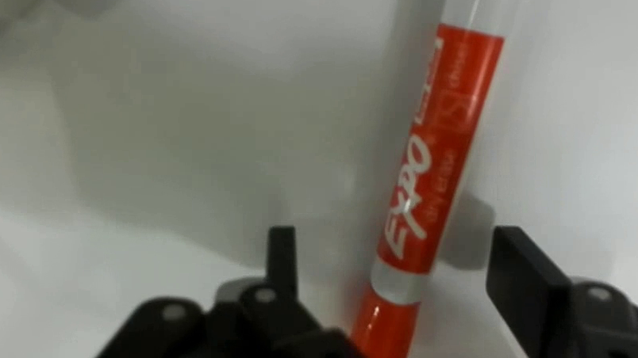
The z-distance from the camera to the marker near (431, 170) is 148 mm.
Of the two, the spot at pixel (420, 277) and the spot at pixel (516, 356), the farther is the spot at pixel (516, 356).
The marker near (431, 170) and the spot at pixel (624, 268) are 76 mm apart.
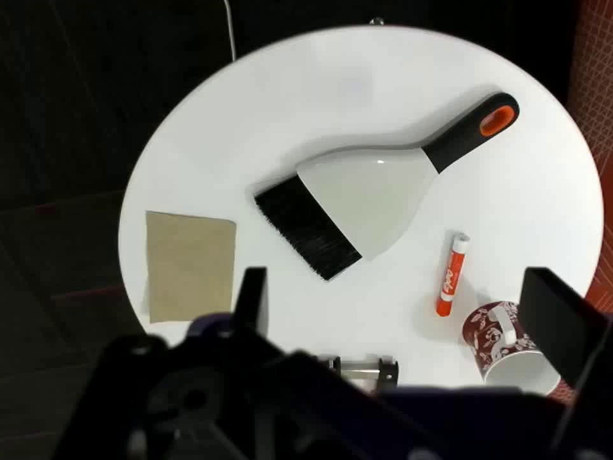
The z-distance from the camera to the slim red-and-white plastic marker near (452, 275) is 577 mm.
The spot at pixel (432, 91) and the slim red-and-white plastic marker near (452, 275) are 226 mm apart.
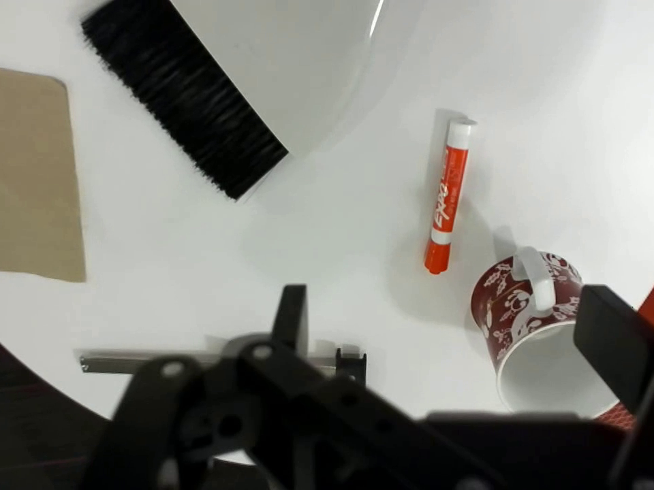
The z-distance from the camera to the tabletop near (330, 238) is 391 mm.
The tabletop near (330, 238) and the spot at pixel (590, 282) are 216 mm apart.
